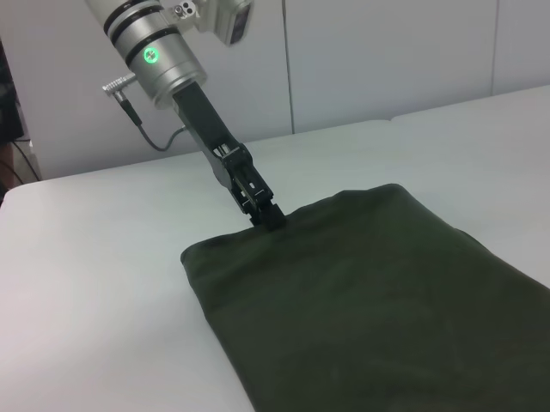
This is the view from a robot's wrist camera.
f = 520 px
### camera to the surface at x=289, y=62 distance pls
Around 0.835 m.

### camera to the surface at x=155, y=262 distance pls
Around 0.517 m.

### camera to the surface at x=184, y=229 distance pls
Around 0.577 m.

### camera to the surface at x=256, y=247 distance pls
Around 0.502 m.

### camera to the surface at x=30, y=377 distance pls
Around 0.380 m.

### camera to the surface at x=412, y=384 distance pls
Around 0.327 m.

